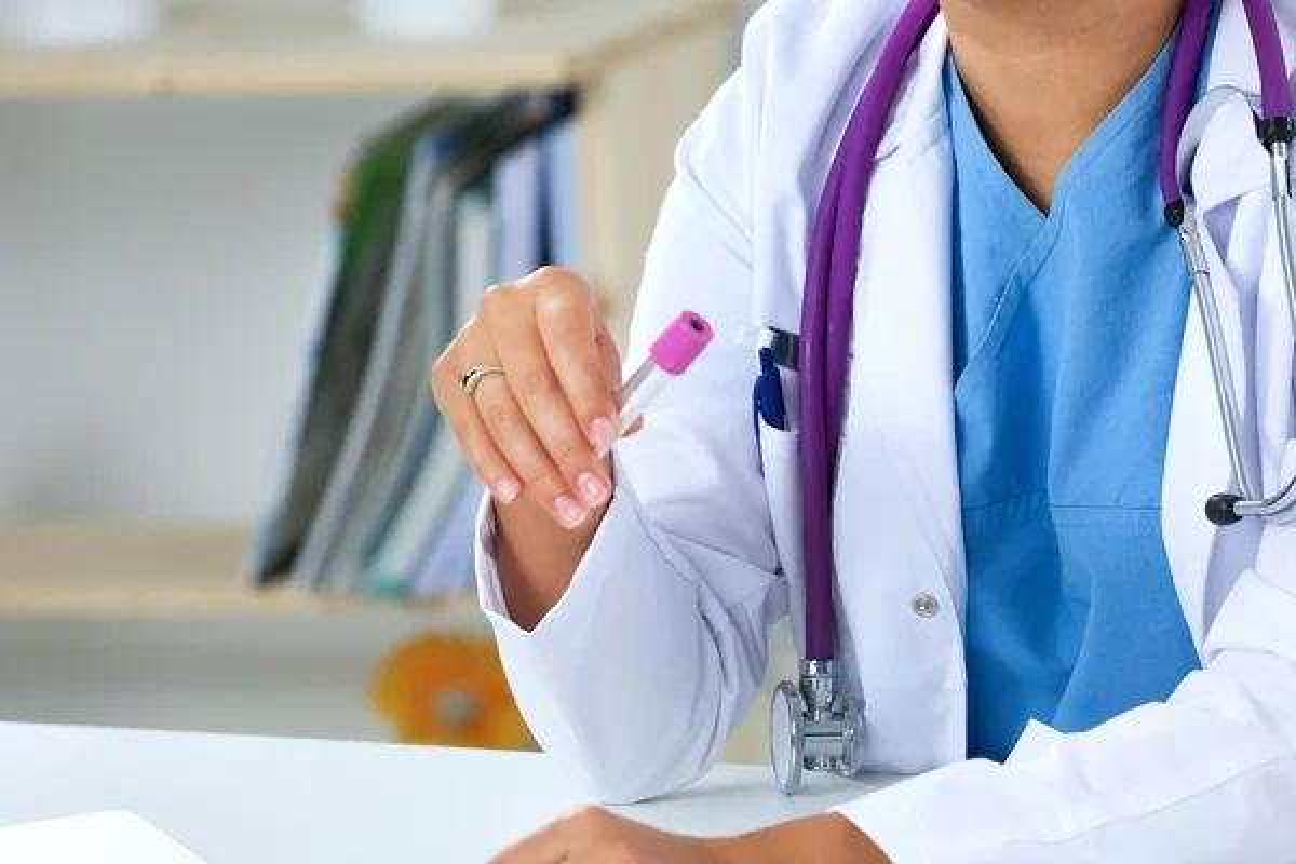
d(the test tube at (664, 366), the blue scrub top at (1070, 428)): 0.32m
camera depth of the test tube: 1.58m
depth of the lab coat lapel at (908, 363): 1.81m
Euclidean distance the lab coat lapel at (908, 363) to the stethoscope chest piece at (813, 729): 0.24m
the stethoscope chest piece depth from viewpoint: 1.73m
